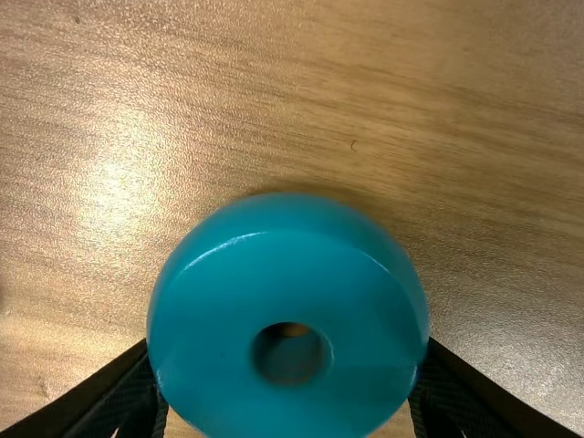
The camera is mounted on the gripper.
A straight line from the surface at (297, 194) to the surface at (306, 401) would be 1.8 in long.
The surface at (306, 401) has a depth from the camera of 3.0 in.
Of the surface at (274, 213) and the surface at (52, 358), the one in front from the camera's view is the surface at (274, 213).
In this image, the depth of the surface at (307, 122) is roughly 3.1 in.
